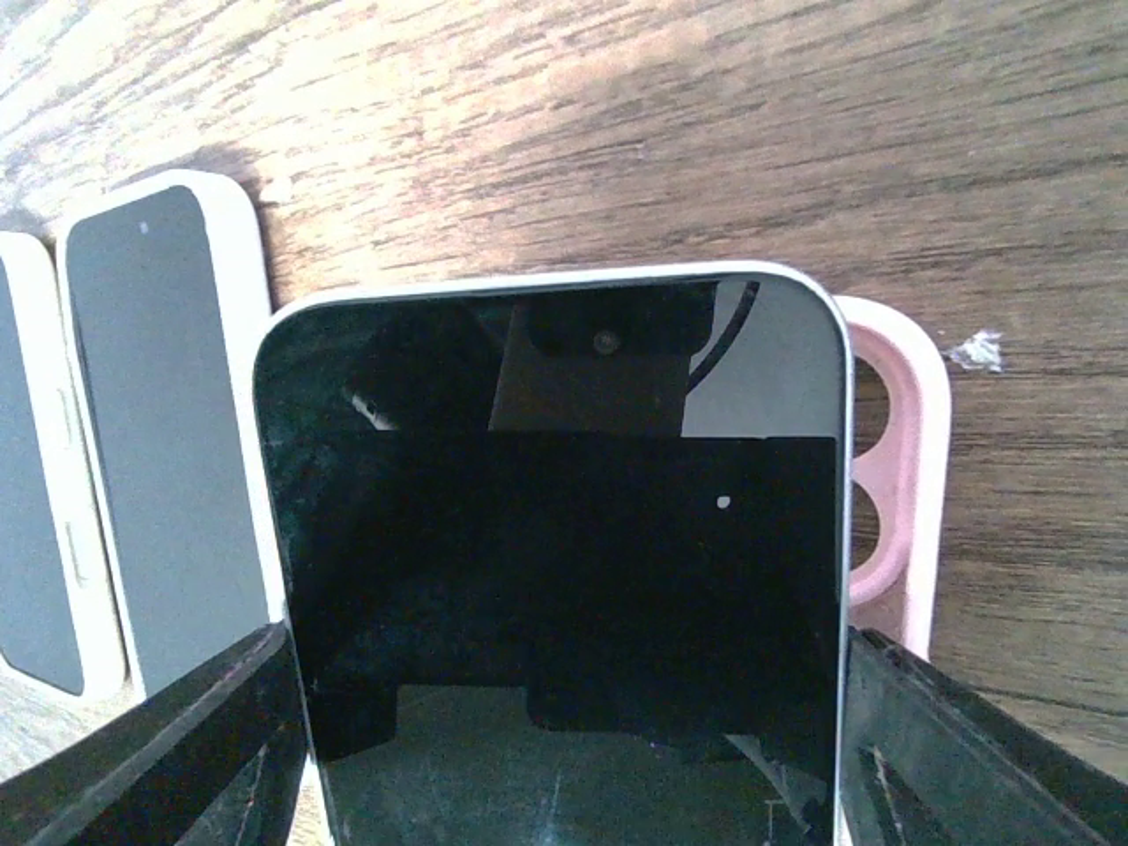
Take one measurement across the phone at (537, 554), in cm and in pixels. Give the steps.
Real span: about 6.9 cm
Edge pixels: (281, 554), (846, 554)
Span in pixels = 846 - 281 = 565 px
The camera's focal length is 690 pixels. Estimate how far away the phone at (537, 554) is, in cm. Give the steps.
Distance = focal length * real span / span in pixels = 690 * 6.9 / 565 = 8.4 cm
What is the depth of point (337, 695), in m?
0.090
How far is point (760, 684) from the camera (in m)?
0.085
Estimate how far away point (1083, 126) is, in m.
0.081
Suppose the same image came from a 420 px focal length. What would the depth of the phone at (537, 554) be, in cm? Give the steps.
Distance = focal length * real span / span in pixels = 420 * 6.9 / 565 = 5.1 cm
